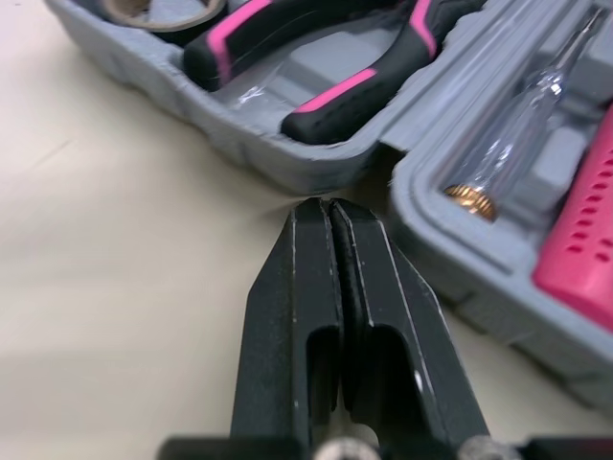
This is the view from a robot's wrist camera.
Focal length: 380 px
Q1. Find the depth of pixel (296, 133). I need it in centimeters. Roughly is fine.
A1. ~9 centimetres

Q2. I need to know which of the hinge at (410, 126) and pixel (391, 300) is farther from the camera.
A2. the hinge at (410, 126)

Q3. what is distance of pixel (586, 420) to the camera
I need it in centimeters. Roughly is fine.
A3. ~8 centimetres

